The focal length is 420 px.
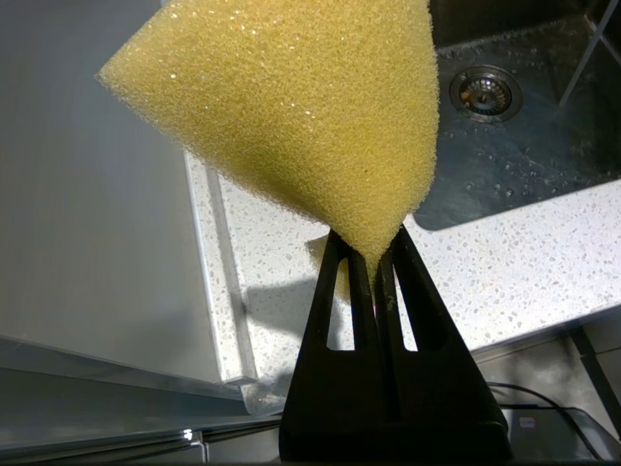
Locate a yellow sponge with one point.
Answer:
(300, 110)

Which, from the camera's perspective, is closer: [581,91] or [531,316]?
[531,316]

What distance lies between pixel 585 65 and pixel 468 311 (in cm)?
59.0

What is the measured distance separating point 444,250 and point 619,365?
2.776 feet

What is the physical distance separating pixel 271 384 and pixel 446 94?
0.57m

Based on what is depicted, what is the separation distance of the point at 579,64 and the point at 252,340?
27.40 inches

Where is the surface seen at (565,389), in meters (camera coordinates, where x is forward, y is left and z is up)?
(0.978, -0.619, -0.379)

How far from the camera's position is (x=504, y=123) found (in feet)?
2.16

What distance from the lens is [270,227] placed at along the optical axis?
0.36 meters

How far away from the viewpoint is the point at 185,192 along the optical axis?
32.0cm

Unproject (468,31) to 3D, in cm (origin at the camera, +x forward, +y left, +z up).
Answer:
(70.0, -26.8, 34.1)

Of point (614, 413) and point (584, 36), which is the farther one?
point (614, 413)

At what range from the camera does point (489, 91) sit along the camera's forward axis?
0.68 metres

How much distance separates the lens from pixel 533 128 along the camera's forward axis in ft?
2.13

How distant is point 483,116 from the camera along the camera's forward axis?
2.178 ft

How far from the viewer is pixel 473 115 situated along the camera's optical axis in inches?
26.31

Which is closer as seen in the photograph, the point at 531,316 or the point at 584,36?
the point at 531,316

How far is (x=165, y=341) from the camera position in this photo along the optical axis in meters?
0.21
